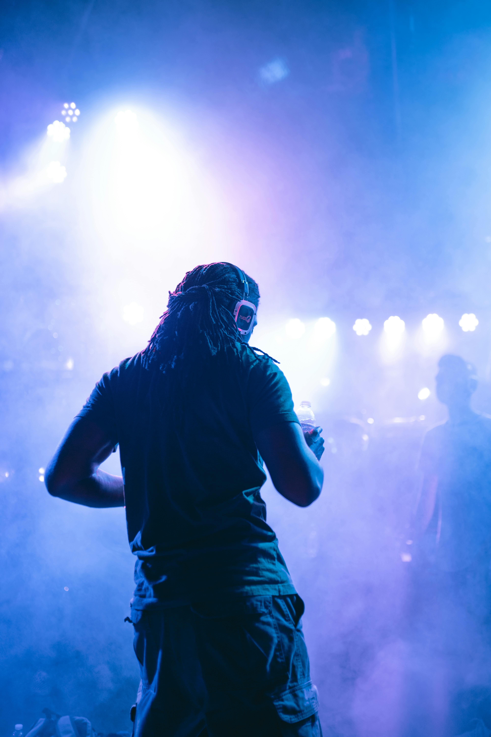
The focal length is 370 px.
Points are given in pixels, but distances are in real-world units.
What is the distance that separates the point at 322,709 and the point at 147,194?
482 cm

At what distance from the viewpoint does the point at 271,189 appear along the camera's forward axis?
4254 mm

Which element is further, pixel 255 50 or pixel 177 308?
pixel 255 50

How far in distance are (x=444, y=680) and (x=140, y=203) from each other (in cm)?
493

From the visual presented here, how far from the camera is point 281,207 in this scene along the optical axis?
14.4ft

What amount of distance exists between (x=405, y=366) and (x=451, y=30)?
3749mm

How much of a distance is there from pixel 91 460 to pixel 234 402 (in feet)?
1.60

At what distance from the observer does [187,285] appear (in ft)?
4.21

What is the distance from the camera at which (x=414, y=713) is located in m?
2.39

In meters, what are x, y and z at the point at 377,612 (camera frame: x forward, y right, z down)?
(2.88, 1.03, 1.90)

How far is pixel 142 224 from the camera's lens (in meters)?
4.08

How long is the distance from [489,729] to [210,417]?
2955 mm

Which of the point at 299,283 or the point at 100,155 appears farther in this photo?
the point at 299,283

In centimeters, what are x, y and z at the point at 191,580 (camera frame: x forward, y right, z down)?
(84, -12, 48)

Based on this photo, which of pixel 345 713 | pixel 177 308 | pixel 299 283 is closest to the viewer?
pixel 177 308

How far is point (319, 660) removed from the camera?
2738mm

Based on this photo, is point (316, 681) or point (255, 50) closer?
point (316, 681)

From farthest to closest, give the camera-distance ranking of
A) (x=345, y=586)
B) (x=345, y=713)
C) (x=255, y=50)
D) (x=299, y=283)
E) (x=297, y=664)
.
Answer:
1. (x=299, y=283)
2. (x=255, y=50)
3. (x=345, y=586)
4. (x=345, y=713)
5. (x=297, y=664)

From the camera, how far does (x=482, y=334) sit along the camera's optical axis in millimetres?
4020

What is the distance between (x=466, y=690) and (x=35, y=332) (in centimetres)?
426

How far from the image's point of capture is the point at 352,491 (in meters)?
3.44

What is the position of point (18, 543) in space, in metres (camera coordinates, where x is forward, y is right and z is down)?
(2.78, -1.70, 1.31)

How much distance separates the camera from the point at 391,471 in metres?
3.46
